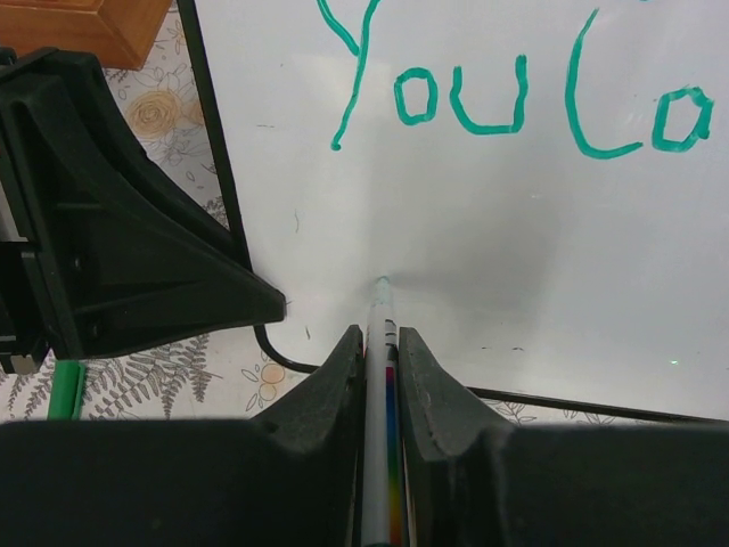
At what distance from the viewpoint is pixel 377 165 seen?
0.174 m

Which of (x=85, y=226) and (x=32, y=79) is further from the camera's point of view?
(x=85, y=226)

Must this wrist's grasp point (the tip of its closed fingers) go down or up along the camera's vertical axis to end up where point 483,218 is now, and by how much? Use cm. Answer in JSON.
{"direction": "up", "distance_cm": 4.0}

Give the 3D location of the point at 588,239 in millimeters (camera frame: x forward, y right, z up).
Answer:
(170, 79, 12)

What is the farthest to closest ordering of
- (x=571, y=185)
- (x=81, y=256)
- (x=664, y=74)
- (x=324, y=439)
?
(x=81, y=256), (x=571, y=185), (x=664, y=74), (x=324, y=439)

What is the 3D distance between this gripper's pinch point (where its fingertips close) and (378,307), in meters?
0.032

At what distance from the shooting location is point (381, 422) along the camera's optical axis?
10.6cm

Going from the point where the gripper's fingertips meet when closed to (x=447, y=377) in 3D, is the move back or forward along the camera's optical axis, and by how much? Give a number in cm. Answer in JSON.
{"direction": "back", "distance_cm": 4.7}

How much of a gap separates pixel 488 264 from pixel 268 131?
94 mm

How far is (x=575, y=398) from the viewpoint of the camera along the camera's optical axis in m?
0.214

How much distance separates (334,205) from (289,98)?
42 millimetres

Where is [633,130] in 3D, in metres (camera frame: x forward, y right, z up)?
(0.146, 0.082, 0.044)

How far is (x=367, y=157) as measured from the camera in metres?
0.173

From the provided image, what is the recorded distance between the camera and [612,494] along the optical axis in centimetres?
3.0

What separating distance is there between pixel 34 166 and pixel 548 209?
0.164 metres

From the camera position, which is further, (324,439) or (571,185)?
(571,185)

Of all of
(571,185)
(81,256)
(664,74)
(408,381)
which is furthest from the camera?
(81,256)

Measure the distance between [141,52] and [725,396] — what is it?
1.299ft

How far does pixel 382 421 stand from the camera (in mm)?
107

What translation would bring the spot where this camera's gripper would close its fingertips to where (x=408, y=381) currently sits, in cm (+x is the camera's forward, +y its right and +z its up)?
(-4.7, 0.3, -0.2)

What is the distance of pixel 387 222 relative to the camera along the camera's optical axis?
18.7 centimetres

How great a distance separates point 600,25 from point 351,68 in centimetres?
7.4

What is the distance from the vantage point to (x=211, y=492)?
32 millimetres

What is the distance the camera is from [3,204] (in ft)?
0.511

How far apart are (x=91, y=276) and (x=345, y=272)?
0.316 ft

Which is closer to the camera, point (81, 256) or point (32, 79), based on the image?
point (32, 79)

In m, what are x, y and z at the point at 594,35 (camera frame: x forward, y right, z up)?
(0.135, 0.065, 0.067)
